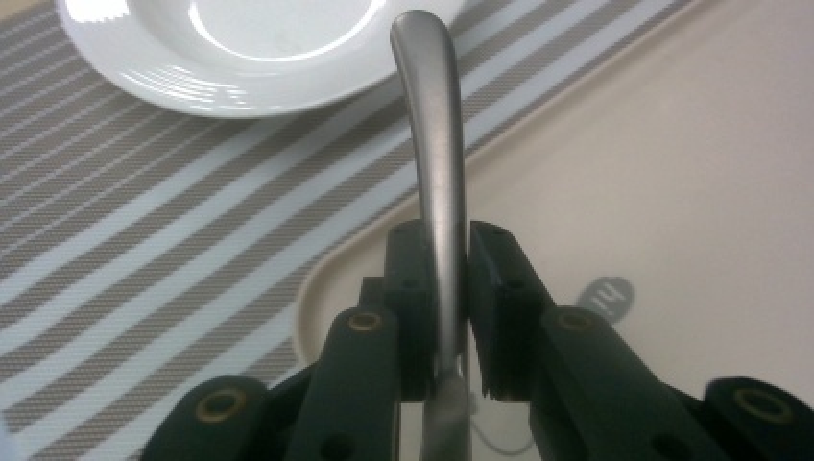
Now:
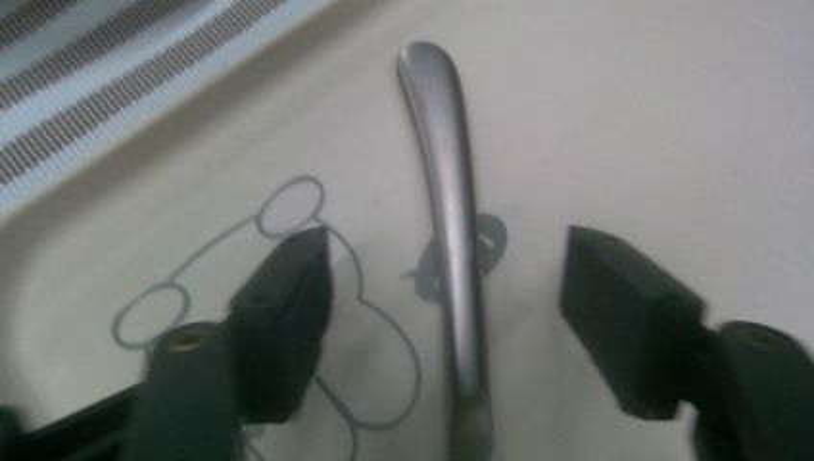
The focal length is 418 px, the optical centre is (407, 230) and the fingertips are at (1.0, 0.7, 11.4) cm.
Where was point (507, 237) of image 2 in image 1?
[633, 294]
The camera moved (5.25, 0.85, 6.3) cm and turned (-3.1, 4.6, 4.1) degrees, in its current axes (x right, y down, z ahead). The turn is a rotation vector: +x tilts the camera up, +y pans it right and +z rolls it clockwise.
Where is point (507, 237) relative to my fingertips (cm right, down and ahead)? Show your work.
In image 1: (633, 294)
Lens distortion: small
Without the rotation = (633, 294) rotated by (3.1, -4.6, -4.1) degrees = (593, 255)
Shift in x = 593 - 507 = 86 px
Pixels from centre = 593 - 407 = 186 px
Depth = (focal length × move right - pixels from centre × move ahead) / shift = (418 × 5.25 - 186 × 6.3) / 86 = (2194.5 - 1171.8) / 86 = 1022.7 / 86 = 11.9 cm
Right of the camera = (x - centre x) × depth / focal length = (507 - 407) × 11.9 / 418 = 2.8 cm
Down from the camera = (y - centre y) × depth / focal length = (237 - 230) × 11.9 / 418 = 0.2 cm
From the fingertips = (right, down, depth) - fingertips = (2.8, 0.2, 11.9) - (1.0, 0.7, 11.4) = (1.8, -0.5, 0.5) cm
Is that point where the fingertips would close? maybe
